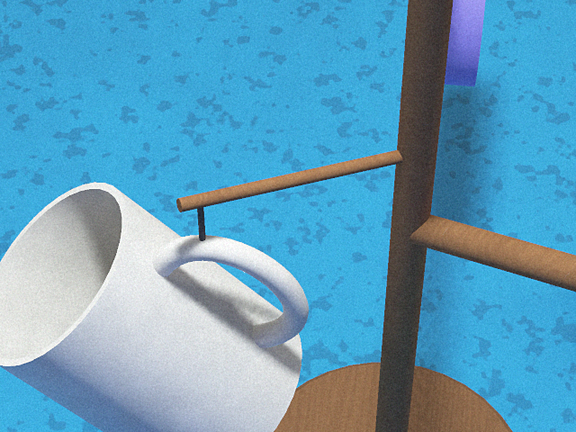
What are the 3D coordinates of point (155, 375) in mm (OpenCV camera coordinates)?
(-51, 61, 660)

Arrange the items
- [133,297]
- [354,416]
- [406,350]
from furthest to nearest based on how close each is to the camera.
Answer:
[354,416]
[406,350]
[133,297]

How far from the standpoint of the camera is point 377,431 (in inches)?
32.13

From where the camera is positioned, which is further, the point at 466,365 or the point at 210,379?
the point at 466,365

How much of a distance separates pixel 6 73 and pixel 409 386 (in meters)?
0.38

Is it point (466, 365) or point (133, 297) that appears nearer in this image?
point (133, 297)

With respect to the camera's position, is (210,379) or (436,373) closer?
(210,379)

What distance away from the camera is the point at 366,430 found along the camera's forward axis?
0.88 meters

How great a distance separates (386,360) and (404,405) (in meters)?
0.04

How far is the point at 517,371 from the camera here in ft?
3.00

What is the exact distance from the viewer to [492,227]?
973 millimetres

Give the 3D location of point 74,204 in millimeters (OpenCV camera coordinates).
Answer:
(-86, -5, 699)

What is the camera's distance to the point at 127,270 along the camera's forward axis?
2.116 feet

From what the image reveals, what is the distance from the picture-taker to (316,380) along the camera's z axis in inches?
35.23

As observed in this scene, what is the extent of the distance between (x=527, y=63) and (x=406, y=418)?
0.32 m

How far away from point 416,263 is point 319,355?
0.744 ft

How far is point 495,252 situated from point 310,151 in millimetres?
356

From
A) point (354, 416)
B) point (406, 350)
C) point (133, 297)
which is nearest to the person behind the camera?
point (133, 297)

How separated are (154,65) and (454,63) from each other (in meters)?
0.29

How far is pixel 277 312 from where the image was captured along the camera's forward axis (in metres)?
0.72

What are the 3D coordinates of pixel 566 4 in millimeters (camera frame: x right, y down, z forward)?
(174, -132, 1081)

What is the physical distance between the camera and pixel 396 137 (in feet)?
3.33

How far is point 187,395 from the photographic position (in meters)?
0.67
